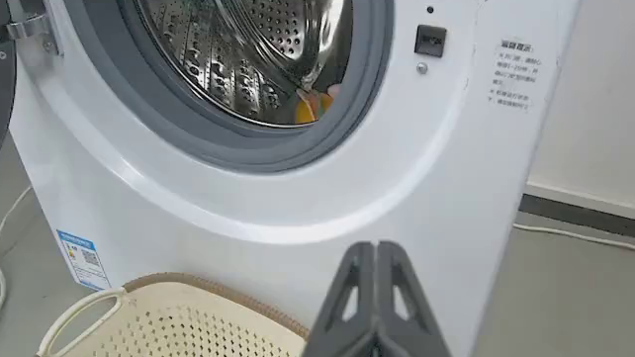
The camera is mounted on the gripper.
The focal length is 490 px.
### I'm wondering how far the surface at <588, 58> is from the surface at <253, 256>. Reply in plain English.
It comes to 64.3 cm.

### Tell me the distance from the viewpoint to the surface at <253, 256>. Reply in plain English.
Roughly 56.9 cm from the viewpoint.

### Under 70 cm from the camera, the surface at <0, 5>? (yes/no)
yes

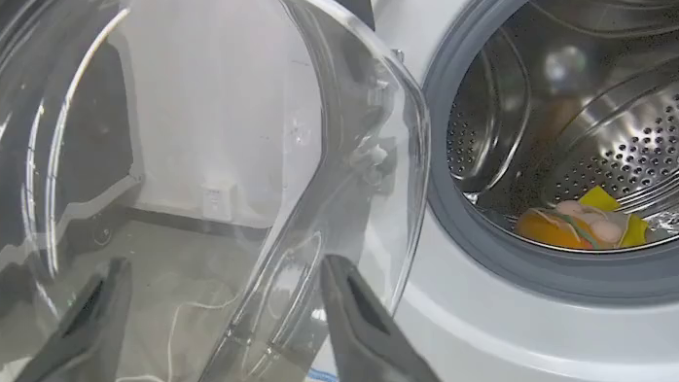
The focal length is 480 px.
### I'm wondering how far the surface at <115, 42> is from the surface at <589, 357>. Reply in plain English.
It comes to 54.9 cm.

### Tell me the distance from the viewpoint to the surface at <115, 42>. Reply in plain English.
Roughly 18.8 cm from the viewpoint.

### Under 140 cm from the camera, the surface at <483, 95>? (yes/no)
yes

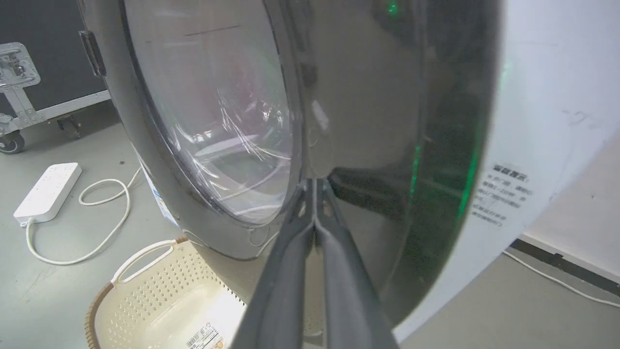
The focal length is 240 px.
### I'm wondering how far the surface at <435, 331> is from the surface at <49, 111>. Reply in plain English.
It comes to 136.8 cm.

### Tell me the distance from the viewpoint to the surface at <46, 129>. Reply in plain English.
Roughly 99.3 cm from the viewpoint.

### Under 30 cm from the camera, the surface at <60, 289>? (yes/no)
no

